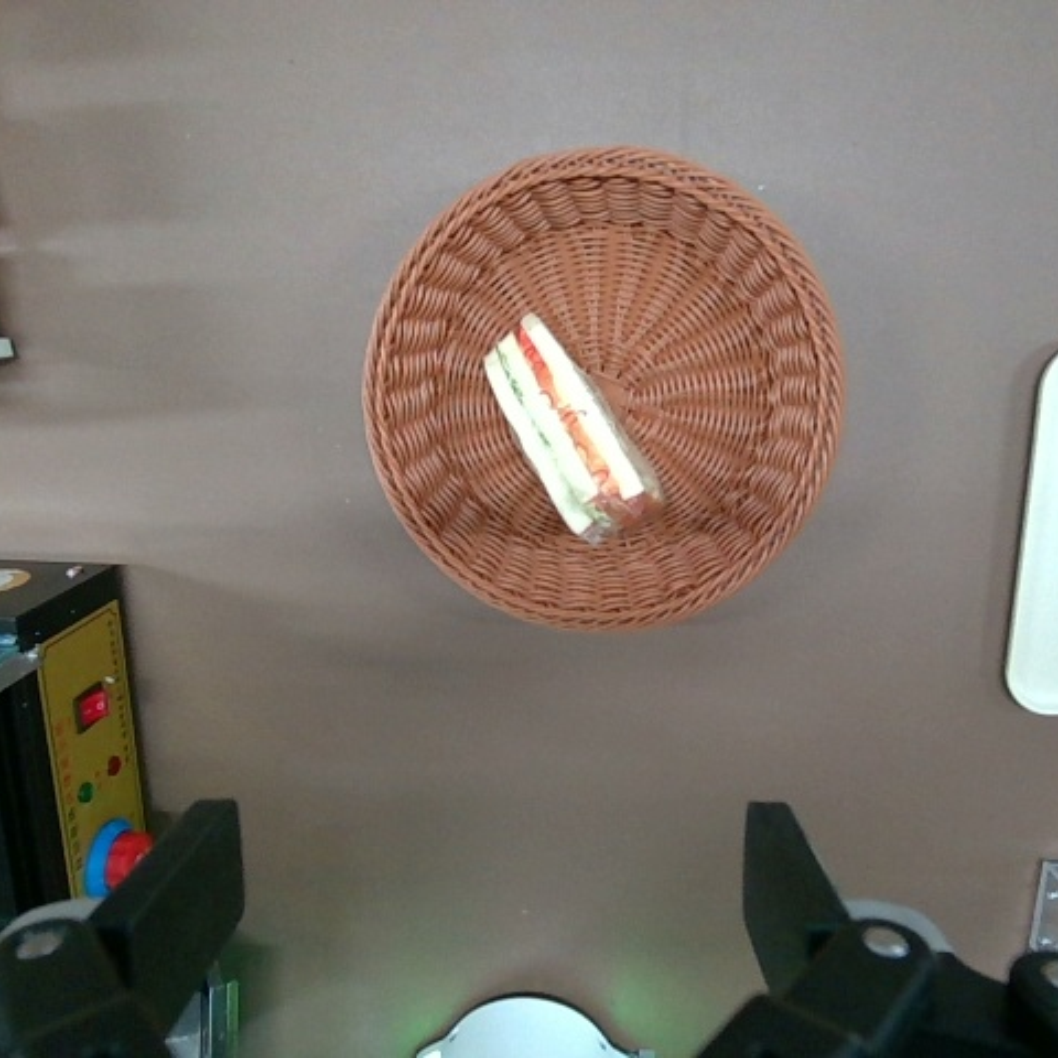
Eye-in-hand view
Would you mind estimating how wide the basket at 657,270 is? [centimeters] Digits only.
29.1
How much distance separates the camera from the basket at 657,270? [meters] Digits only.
0.544
